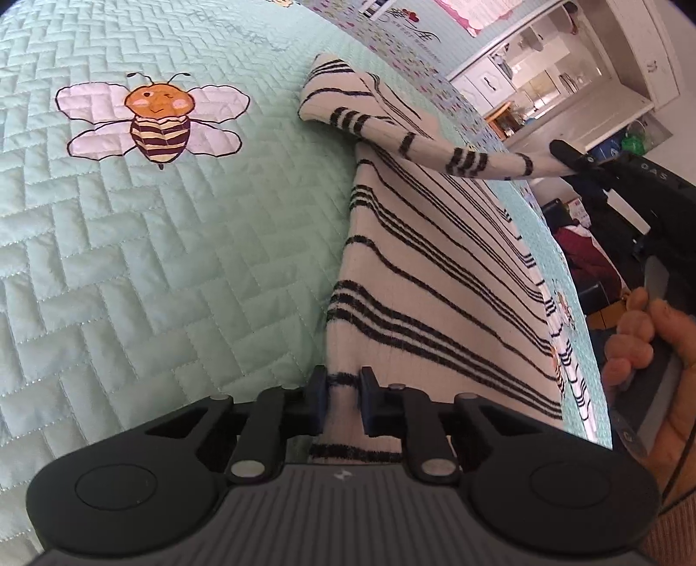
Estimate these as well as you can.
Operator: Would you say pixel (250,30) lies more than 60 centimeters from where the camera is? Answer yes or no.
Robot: no
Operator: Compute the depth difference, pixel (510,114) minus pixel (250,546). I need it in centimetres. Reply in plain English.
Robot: How much farther pixel (510,114) is than pixel (250,546) from the camera: 418.9 centimeters.
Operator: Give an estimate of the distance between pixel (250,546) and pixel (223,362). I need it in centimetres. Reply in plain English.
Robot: Measured point to point, pixel (250,546) and pixel (223,362) are 9.9 centimeters apart.
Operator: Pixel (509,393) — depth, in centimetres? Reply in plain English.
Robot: Pixel (509,393) sits 26.5 centimeters from the camera.
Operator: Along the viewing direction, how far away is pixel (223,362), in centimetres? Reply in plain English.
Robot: The camera is separated from pixel (223,362) by 13.1 centimeters.
